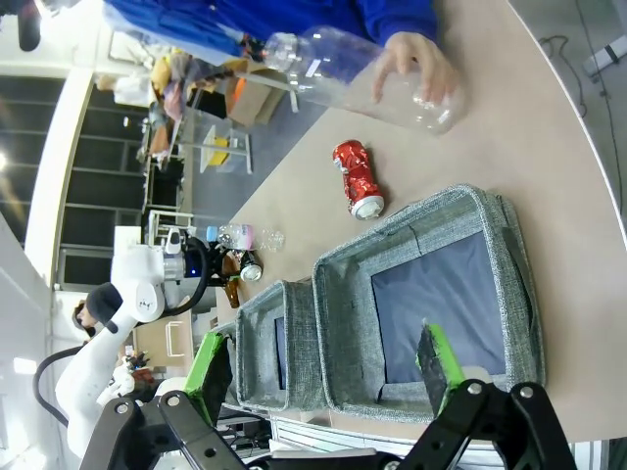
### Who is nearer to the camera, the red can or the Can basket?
the Can basket

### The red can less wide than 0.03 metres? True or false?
false

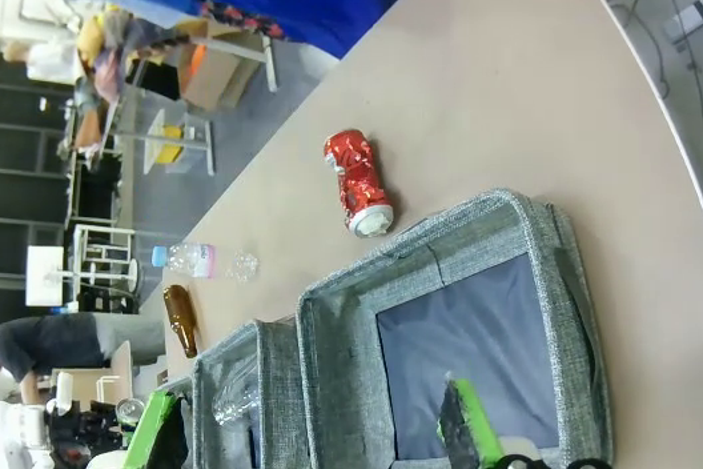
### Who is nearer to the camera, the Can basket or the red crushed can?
the Can basket

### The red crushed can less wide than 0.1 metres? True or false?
true

